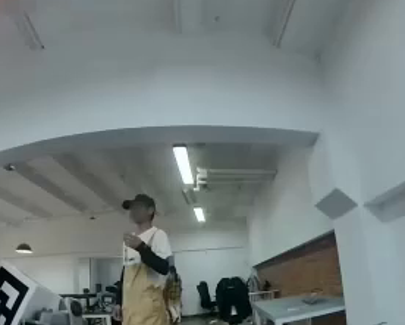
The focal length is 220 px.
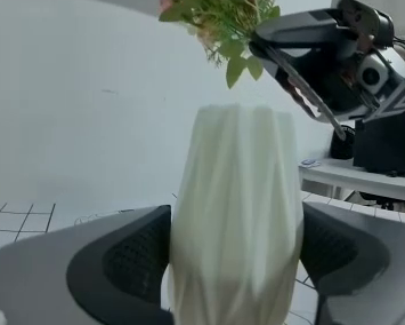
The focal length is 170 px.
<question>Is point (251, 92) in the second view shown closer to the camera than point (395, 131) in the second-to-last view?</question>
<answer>Yep.</answer>
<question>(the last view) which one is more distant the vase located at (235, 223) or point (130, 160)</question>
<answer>Point (130, 160).</answer>
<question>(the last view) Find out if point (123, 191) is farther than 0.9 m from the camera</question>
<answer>Nope.</answer>
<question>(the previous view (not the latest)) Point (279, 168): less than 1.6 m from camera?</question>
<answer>Nope.</answer>
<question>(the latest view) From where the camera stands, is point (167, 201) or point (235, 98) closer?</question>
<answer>Point (167, 201).</answer>
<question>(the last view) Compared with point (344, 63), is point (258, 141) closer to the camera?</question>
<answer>Yep.</answer>
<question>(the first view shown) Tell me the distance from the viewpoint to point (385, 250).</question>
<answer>About 1.04 m.</answer>
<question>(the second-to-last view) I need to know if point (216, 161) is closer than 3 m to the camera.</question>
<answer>Nope.</answer>
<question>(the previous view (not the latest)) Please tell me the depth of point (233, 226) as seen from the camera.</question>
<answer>About 6.28 m.</answer>
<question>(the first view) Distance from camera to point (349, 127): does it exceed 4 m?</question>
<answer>Nope.</answer>
